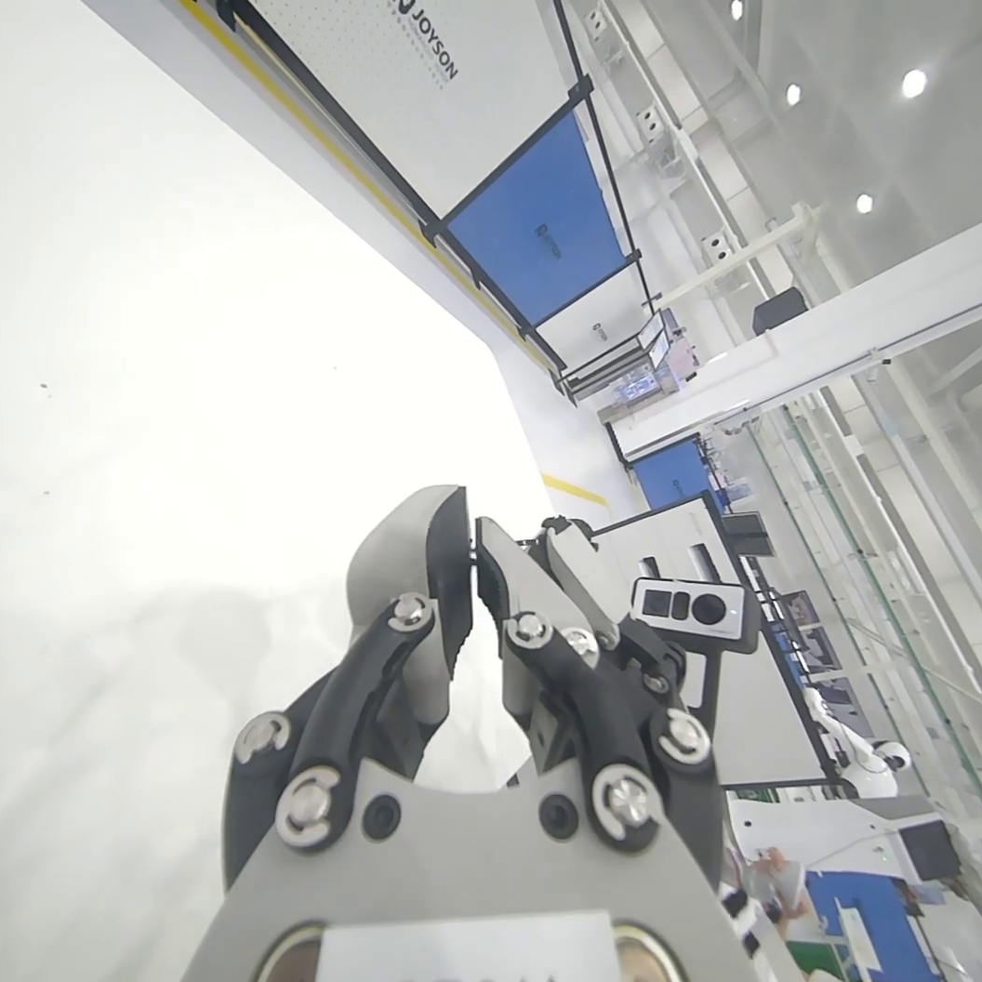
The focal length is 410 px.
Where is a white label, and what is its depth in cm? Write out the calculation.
Location: (553, 946)
Opposite edges: (322, 946), (614, 946)
Size in pixels = 614 - 322 = 292 px
True size ≈ 3.3 cm
Depth = focal length × true size / size in pixels = 410 × 3.3 / 292 = 4.6 cm
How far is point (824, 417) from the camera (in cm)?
365.3
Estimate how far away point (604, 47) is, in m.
3.61
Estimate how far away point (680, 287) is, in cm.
362.0
